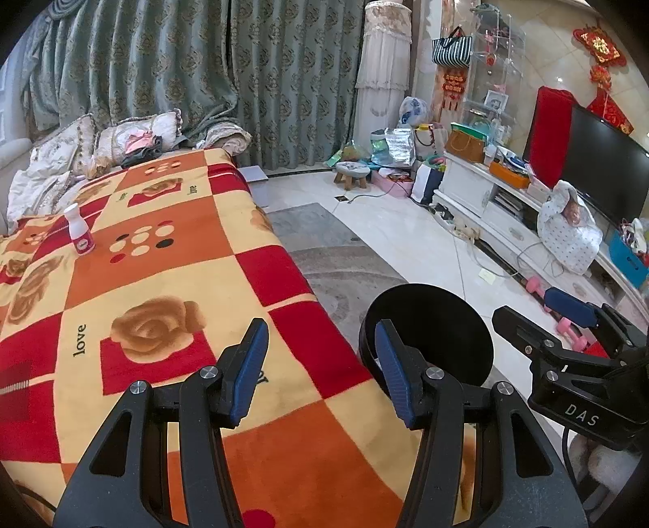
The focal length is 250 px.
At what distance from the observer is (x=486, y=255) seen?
4.401 feet

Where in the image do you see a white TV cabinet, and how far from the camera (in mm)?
[506, 215], 1217 mm

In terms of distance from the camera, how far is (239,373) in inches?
3.04

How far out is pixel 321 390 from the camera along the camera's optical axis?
9.00 inches

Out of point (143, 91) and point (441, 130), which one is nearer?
point (143, 91)

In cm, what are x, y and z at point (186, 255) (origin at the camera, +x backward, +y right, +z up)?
(-37.2, -22.3, 1.7)

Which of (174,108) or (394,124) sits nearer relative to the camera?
(174,108)

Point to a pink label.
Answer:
[80, 236]

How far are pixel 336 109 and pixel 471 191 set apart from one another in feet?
4.760

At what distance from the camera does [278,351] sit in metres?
0.260

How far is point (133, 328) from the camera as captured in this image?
253mm

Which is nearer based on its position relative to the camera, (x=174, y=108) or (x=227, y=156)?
(x=227, y=156)

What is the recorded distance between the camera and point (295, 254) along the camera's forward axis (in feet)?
3.904

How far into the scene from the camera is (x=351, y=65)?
1770mm

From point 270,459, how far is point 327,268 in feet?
3.207

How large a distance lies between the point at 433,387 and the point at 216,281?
325mm

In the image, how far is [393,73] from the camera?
1660mm

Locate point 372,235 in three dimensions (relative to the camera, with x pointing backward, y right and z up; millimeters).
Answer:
(-1380, 285, 167)

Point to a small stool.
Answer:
[352,173]

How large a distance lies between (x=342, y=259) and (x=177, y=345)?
982mm
